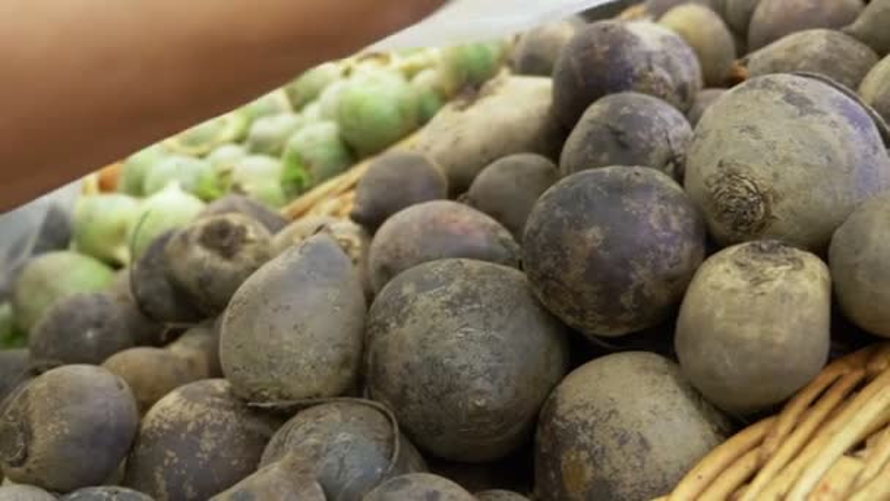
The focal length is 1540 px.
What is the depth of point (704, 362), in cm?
64.1
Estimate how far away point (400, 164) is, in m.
0.850
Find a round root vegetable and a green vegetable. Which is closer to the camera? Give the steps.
Round root vegetable: pixel (463, 358), depth ≈ 67.2 cm
Green vegetable: pixel (56, 283), depth ≈ 107.4 cm
Depths: 67.2 < 107.4
Closer: round root vegetable
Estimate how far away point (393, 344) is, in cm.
68.6
